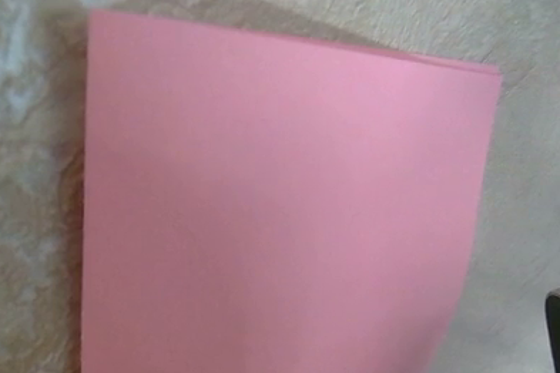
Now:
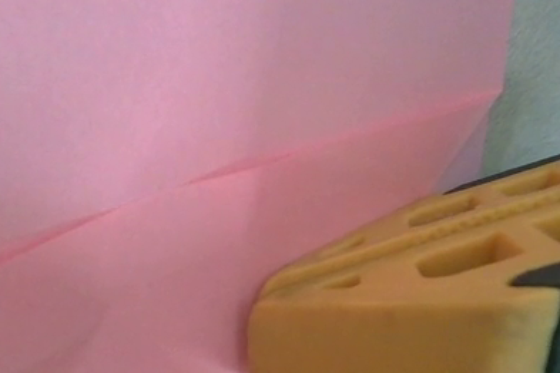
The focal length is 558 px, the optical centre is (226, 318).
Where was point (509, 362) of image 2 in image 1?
out of view
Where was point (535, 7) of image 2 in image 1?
out of view
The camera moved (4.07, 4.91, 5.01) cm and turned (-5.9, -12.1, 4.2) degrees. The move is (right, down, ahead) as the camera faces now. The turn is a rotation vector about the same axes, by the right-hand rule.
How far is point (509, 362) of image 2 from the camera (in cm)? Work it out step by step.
Same point in image 1: out of view, so can't triangulate
Depth by eye ~ 4.8 cm
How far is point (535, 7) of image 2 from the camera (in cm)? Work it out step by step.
Same point in image 1: out of view, so can't triangulate
Depth by eye ~ 8.9 cm
